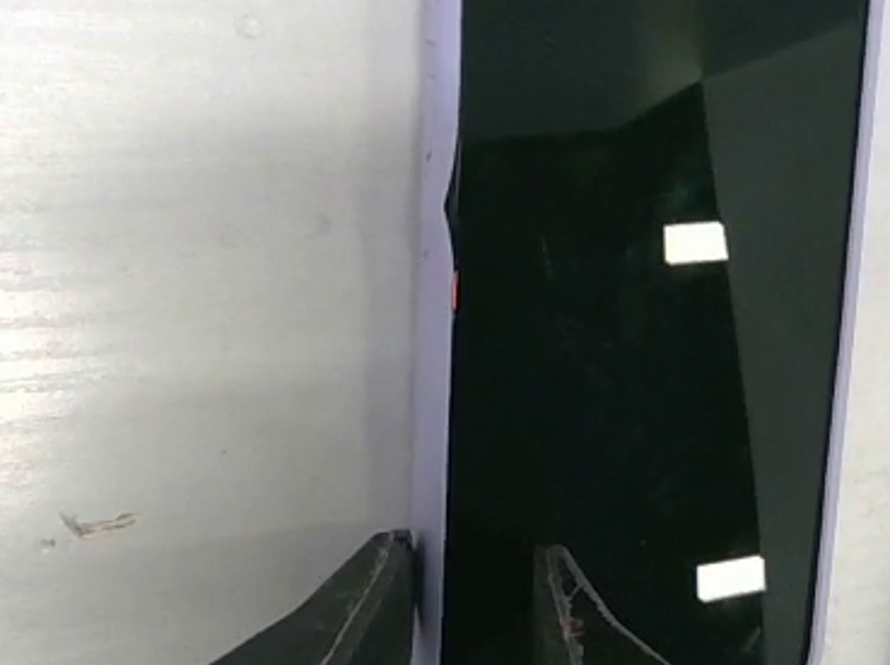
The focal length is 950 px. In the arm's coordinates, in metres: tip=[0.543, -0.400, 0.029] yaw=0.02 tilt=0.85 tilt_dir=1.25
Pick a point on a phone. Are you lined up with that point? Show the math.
Phone: at (647, 34)
Going straight down, the gripper lands at: (469, 563)
Gap right in the image ≈ 0.027 m
Gap up in the image ≈ 0.081 m
Image right, in the arm's axes = (cos(yaw), sin(yaw)) = (cos(0.02), sin(0.02)) = (1.000, 0.020)
Image up, in the arm's axes = (-sin(yaw), cos(yaw)) = (-0.020, 1.000)
Move = gap right * image right + gap up * image up = 0.027 * (1.000, 0.020) + 0.081 * (-0.020, 1.000) = (0.025, 0.082) m
Goal = tip + move = (0.543, -0.400) + (0.025, 0.082) = (0.568, -0.318) m
Length of the move = sqrt(0.025^2 + 0.082^2) = 0.086 m
Lined up (within 0.02 m)? 0.086 >= 0.02, so no
